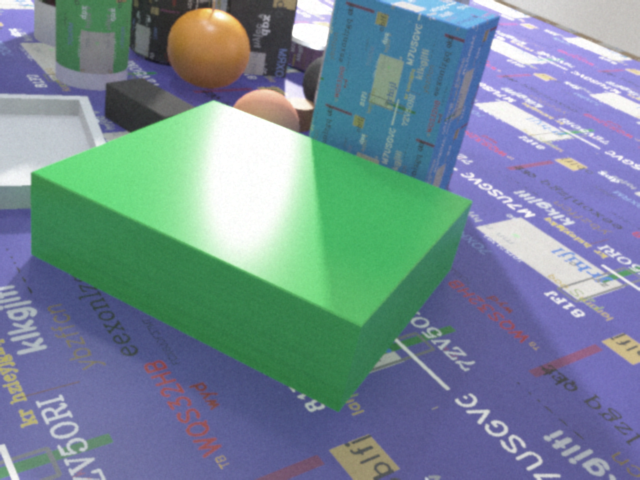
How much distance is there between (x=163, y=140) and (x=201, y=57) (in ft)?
0.755

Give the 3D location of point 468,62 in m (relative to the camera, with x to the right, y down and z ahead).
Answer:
(0.096, -0.115, 0.483)

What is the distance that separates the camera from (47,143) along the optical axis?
0.560m

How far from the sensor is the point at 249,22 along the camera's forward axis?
0.759 meters

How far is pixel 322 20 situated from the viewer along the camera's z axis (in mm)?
1040

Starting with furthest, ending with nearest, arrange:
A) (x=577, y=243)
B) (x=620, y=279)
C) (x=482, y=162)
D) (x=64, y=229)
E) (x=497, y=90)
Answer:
(x=497, y=90) > (x=482, y=162) > (x=577, y=243) > (x=620, y=279) > (x=64, y=229)

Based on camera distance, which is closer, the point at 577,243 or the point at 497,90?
the point at 577,243

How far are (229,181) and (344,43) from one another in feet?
0.426

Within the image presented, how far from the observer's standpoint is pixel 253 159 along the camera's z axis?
1.572 ft

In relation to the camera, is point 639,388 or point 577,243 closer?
point 639,388

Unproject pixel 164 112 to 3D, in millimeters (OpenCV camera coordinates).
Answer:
(-121, -99, 580)

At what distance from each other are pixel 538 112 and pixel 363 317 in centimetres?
59.0

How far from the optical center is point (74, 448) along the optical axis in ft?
1.065

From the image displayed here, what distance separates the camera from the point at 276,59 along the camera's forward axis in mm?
786

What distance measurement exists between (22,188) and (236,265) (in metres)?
0.186

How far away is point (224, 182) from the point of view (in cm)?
44.4

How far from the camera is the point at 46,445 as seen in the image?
323 mm
